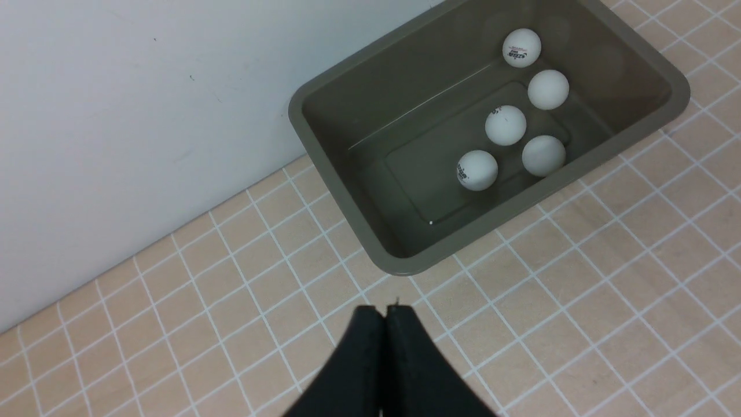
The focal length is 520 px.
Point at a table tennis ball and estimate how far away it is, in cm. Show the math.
Position in the image: (477, 169)
Edges: (468, 189), (486, 152)
Apparent size = sqrt((486 - 468)^2 + (189 - 152)^2) = 41 px
True size ≈ 3.9 cm
Depth = focal length * true size / apparent size = 520 * 3.9 / 41 = 49.5 cm
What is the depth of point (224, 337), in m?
0.53
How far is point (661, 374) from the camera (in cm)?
43.3
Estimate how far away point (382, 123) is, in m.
0.58
